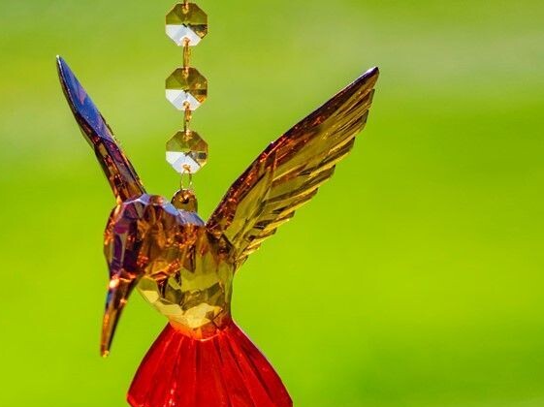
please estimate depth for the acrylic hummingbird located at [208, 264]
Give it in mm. Estimated at 626 millimetres.
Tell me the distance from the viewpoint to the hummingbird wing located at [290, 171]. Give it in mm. I'd estimate 632 millimetres.
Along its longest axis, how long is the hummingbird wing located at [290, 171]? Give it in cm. 7.7 centimetres or so.
